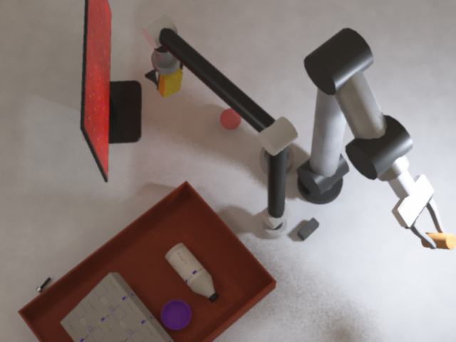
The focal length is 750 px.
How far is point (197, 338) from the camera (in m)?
2.093
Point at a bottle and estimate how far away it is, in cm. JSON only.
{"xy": [192, 271], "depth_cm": 210.1}
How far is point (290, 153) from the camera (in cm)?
225.7
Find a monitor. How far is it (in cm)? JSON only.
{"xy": [97, 90], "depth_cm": 205.1}
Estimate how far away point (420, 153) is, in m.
2.301
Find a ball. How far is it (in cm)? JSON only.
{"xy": [230, 119], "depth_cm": 228.9}
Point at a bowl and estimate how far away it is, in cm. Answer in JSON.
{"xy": [175, 314], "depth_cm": 211.7}
